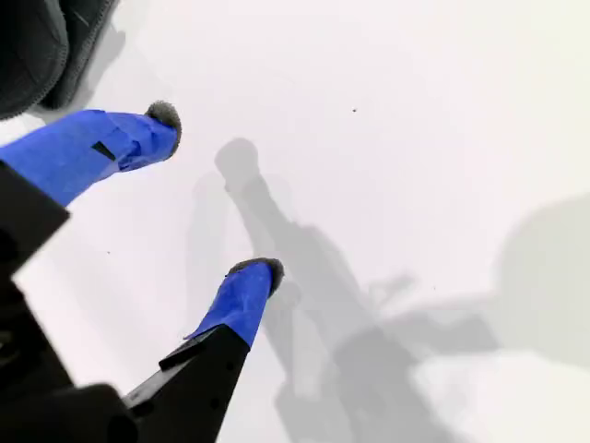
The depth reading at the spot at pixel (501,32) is 110 mm.
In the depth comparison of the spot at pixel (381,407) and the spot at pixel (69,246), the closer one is the spot at pixel (381,407).
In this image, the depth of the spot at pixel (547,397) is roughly 121 mm.
